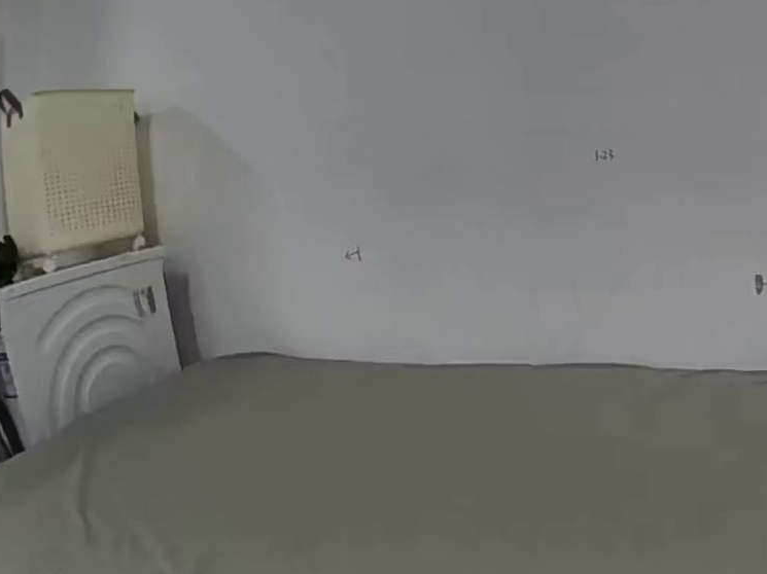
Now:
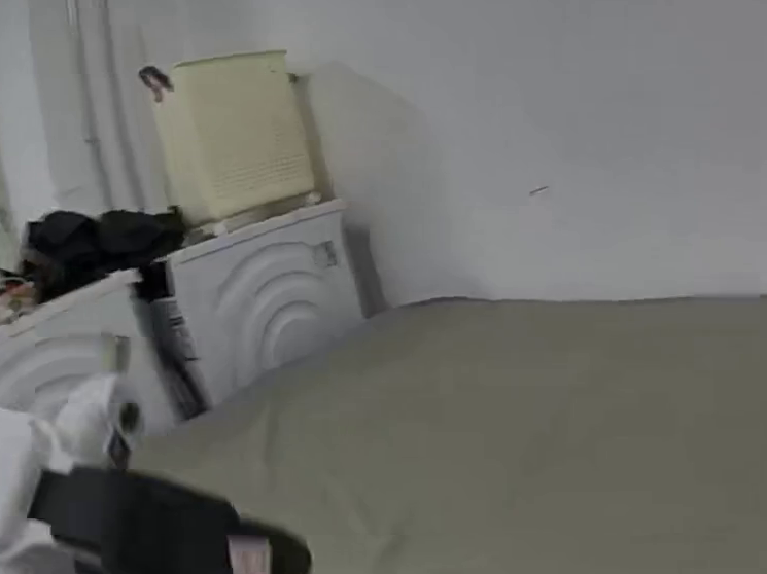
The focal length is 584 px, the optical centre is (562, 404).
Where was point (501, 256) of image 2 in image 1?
[312, 315]
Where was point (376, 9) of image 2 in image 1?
[223, 60]
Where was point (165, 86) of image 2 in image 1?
[16, 112]
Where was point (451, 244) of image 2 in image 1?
[266, 299]
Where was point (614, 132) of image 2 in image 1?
[424, 204]
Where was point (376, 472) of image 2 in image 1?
[182, 517]
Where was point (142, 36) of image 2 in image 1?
[4, 49]
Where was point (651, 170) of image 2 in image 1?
[455, 242]
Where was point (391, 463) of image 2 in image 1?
[196, 509]
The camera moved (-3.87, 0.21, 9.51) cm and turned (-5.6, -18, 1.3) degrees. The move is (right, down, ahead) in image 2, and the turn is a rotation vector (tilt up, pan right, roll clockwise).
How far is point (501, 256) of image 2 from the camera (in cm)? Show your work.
Match in image 1: (312, 315)
Lens distortion: too large to triangulate
Depth by eye ≈ 146.7 cm
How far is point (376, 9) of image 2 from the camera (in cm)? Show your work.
Match in image 1: (223, 60)
Lens distortion: too large to triangulate
Depth by eye ≈ 129.0 cm
